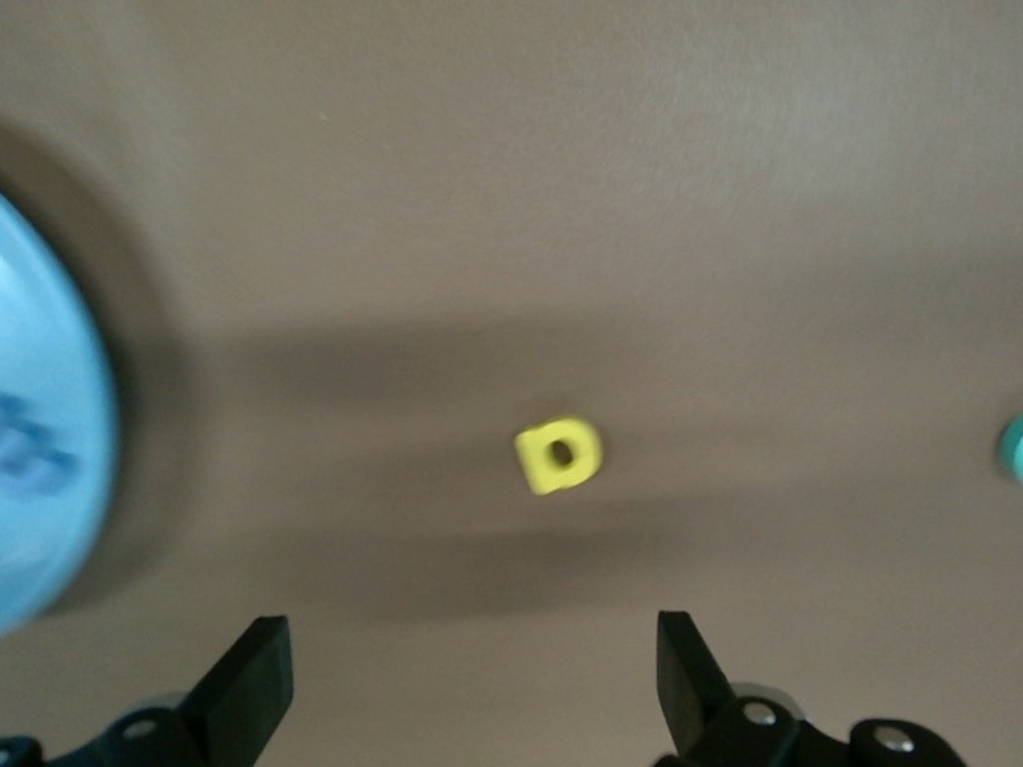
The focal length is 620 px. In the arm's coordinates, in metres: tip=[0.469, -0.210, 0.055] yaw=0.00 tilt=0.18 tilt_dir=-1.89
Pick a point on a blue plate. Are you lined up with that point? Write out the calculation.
Blue plate: at (80, 368)
Spot straight below the gripper: (498, 513)
Offset right in the image ≈ -0.145 m
Offset up in the image ≈ 0.057 m
Image right, in the arm's axes = (cos(yaw), sin(yaw)) = (cos(0.00), sin(0.00)) = (1.000, 0.000)
Image up, in the arm's axes = (-sin(yaw), cos(yaw)) = (0.000, 1.000)
Move = offset right * image right + offset up * image up = -0.145 * (1.000, 0.000) + 0.057 * (0.000, 1.000) = (-0.145, 0.057) m
Target = tip + move = (0.469, -0.210) + (-0.145, 0.057) = (0.324, -0.153) m
Distance to move = sqrt((-0.145)^2 + 0.057^2) = 0.156 m
Lined up (within 0.02 m)? 0.156 >= 0.02, so no
